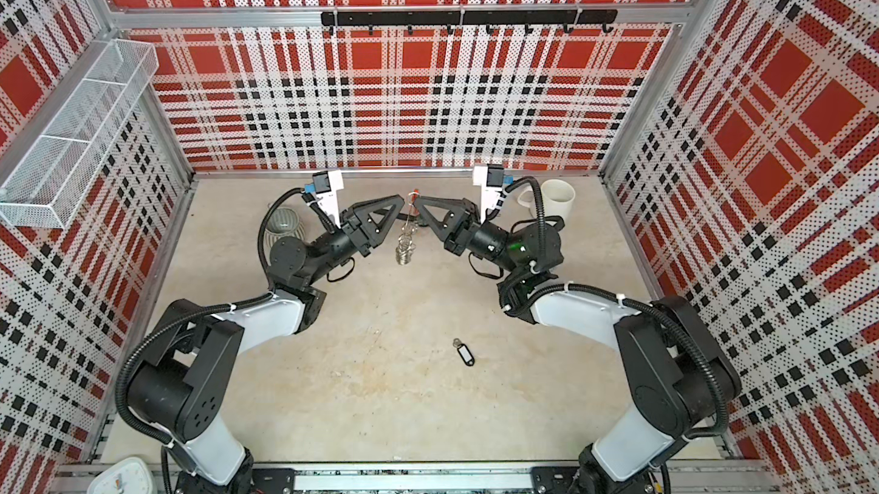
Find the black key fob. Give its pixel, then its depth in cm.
(461, 349), 90.9 cm
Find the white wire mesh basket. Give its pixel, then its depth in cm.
(116, 82), 82.2 cm
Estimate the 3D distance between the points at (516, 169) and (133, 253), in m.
1.02
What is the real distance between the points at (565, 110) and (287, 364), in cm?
91.0
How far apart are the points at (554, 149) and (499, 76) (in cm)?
30.2
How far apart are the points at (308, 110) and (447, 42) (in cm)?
38.4
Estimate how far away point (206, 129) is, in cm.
118.2
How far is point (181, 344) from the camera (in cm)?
51.4
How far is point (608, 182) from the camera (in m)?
1.27
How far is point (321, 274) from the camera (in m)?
0.72
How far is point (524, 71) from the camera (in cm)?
106.0
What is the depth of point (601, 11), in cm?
90.9
